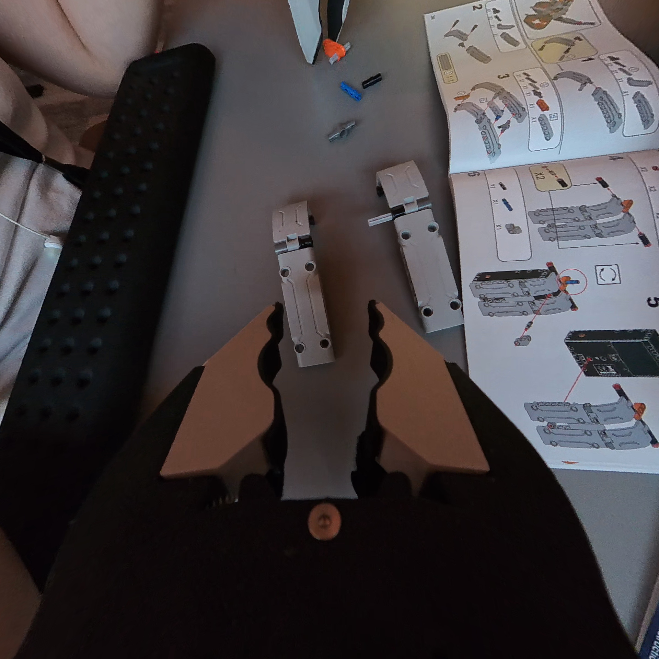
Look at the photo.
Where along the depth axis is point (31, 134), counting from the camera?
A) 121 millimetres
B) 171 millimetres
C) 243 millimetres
C) 243 millimetres
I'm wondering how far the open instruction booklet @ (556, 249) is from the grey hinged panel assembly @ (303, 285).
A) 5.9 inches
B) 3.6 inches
A) 5.9 inches
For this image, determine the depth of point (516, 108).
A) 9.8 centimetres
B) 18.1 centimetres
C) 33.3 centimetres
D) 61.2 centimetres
B) 18.1 centimetres
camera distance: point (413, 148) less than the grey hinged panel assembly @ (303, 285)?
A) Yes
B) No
B) No
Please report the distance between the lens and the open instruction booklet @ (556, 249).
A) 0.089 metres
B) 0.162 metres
B) 0.162 metres
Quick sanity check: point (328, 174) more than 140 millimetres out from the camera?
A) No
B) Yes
B) Yes
